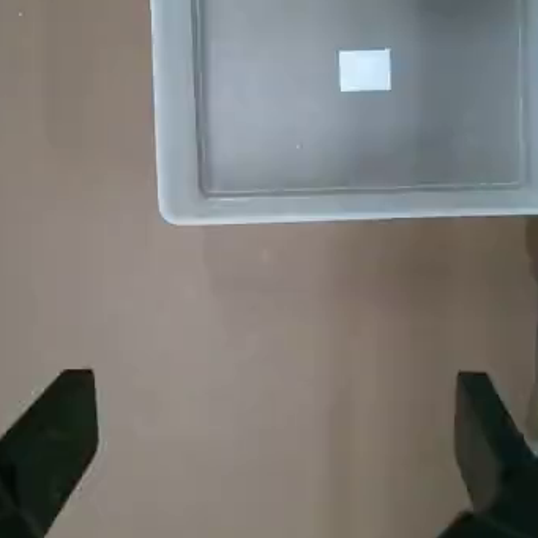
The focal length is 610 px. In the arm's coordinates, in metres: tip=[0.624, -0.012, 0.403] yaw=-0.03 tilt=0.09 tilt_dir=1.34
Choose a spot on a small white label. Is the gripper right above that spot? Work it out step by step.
Small white label: pixel (363, 70)
Spot straight below the gripper: (302, 222)
Offset right in the image ~ 0.056 m
Offset up in the image ~ 0.138 m
Image right, in the arm's axes = (cos(yaw), sin(yaw)) = (cos(-0.03), sin(-0.03)) = (1.000, -0.030)
Image up, in the arm's axes = (-sin(yaw), cos(yaw)) = (0.030, 1.000)
Move = offset right * image right + offset up * image up = 0.056 * (1.000, -0.030) + 0.138 * (0.030, 1.000) = (0.060, 0.136) m
Goal = tip + move = (0.624, -0.012) + (0.060, 0.136) = (0.684, 0.124) m
Length of the move = sqrt(0.060**2 + 0.136**2) = 0.149 m
Lined up (within 0.02 m)? 0.149 >= 0.02, so no
